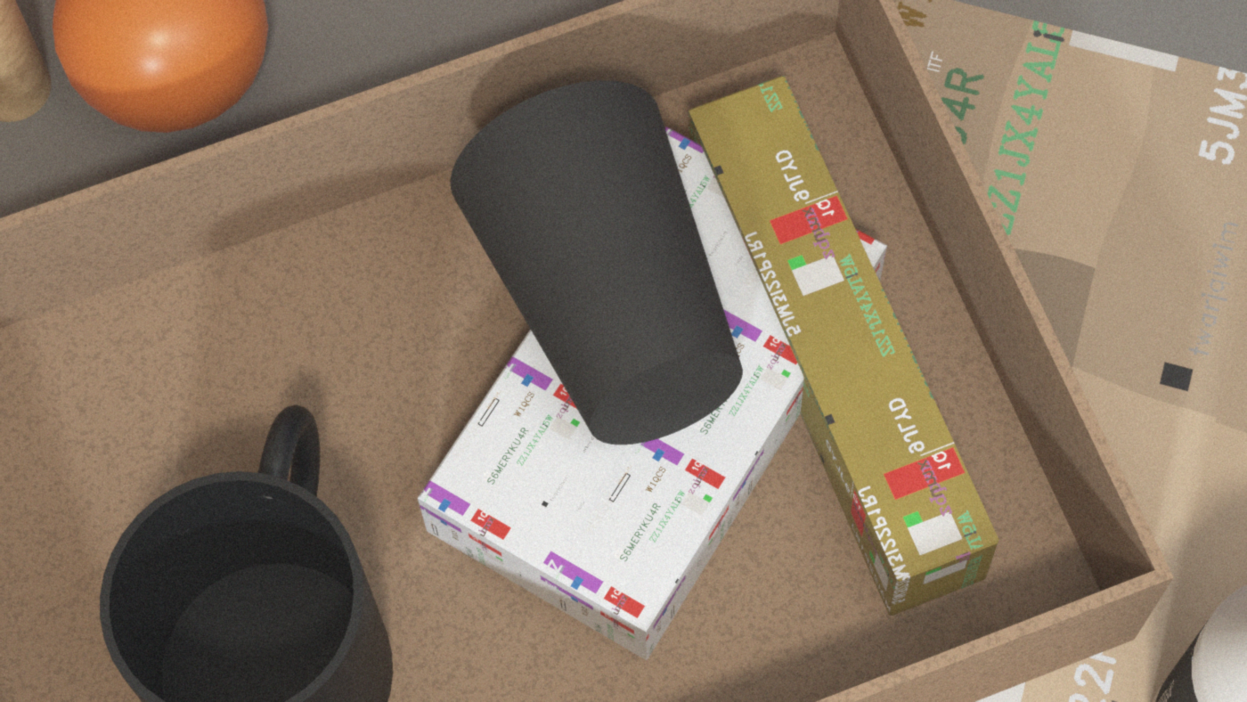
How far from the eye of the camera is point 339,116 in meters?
0.898

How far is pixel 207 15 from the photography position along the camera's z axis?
3.024 feet

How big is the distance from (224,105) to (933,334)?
0.271 metres

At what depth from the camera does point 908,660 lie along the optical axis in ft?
2.935

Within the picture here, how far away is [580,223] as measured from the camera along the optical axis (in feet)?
2.806

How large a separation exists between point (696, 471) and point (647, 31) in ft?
0.534

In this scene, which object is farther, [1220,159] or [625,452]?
[1220,159]

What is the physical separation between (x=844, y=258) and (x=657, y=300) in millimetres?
88

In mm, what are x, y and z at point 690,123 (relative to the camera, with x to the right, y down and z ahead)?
(24, -81, 929)

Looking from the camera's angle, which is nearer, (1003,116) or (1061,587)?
(1061,587)

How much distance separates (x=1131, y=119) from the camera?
97.3 centimetres

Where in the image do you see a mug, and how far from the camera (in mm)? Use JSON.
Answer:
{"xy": [246, 589], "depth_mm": 903}

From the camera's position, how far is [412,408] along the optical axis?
3.056 ft

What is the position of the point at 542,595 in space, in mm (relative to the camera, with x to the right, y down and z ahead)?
(-28, 85, 899)

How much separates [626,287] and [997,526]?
0.167m

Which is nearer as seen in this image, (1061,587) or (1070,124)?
(1061,587)

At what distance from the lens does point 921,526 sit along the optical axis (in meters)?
0.865

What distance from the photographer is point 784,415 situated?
2.936 feet
